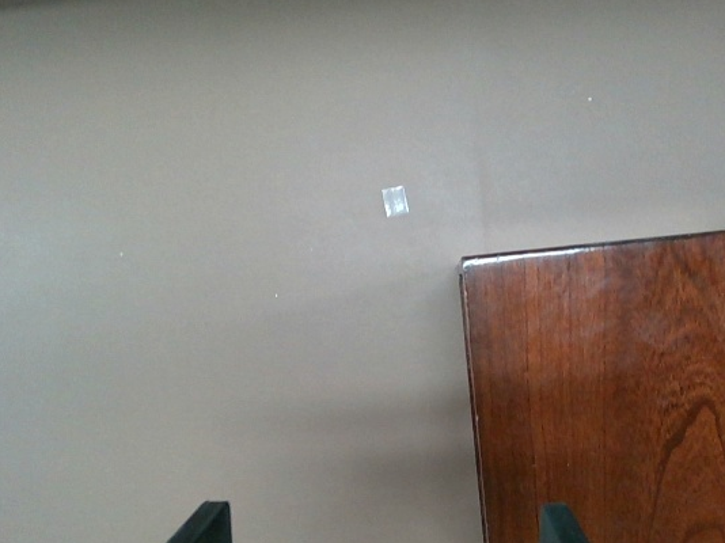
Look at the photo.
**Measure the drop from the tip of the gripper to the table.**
0.205 meters

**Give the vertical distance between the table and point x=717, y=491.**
0.000 meters

